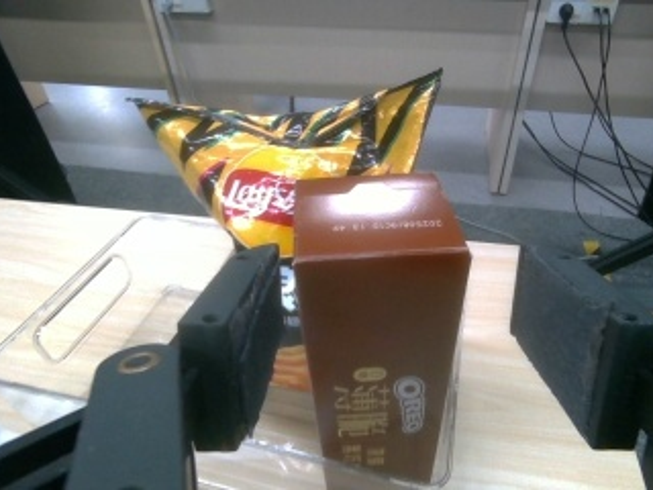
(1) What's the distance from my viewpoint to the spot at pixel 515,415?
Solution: 0.29 m
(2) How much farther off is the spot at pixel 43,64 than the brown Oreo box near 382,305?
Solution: 1.53 m
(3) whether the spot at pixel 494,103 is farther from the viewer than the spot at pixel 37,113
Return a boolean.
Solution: False
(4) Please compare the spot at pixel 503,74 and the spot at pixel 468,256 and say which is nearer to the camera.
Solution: The spot at pixel 468,256
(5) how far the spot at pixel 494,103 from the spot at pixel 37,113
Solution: 2.22 m
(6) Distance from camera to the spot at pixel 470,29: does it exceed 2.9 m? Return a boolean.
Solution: False
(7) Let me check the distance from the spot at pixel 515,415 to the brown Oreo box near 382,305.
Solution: 0.21 m
